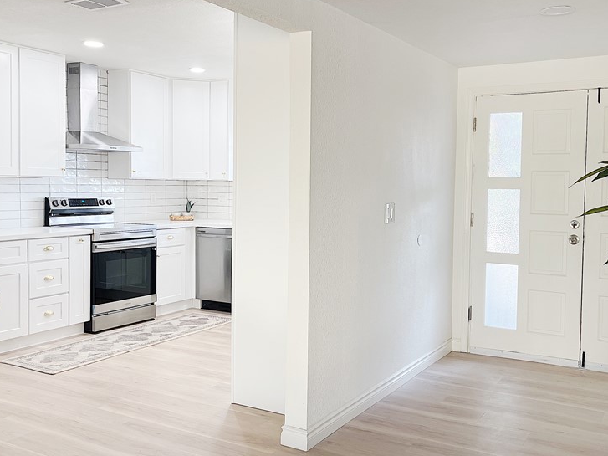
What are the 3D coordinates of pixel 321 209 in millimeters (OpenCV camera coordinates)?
(95, -99, 3455)

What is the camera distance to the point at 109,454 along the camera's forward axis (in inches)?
129

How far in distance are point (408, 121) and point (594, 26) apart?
127cm

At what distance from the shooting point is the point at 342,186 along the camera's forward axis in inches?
143

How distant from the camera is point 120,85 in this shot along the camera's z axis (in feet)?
21.0

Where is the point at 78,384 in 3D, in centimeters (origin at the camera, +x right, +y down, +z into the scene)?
(-152, 105, 436)

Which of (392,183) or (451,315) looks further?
(451,315)

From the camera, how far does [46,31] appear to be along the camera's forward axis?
15.5 ft

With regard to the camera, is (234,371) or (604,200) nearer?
(234,371)

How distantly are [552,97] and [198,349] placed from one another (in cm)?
345

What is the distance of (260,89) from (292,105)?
21.2 inches

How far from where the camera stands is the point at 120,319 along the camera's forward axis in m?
6.00

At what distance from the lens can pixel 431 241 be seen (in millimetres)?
4932

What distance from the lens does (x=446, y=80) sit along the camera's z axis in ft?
16.6

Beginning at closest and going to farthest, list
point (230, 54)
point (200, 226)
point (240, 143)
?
point (240, 143)
point (230, 54)
point (200, 226)

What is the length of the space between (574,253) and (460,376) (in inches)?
51.6

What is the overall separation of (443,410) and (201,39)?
3175mm

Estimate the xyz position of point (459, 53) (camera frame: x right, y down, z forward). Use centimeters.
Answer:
(114, -128, 471)

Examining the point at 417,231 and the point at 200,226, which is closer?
the point at 417,231

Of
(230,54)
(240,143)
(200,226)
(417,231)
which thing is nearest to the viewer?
(240,143)

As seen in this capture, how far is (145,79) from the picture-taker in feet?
21.4

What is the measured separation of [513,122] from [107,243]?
364 cm

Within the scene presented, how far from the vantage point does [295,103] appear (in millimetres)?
3350
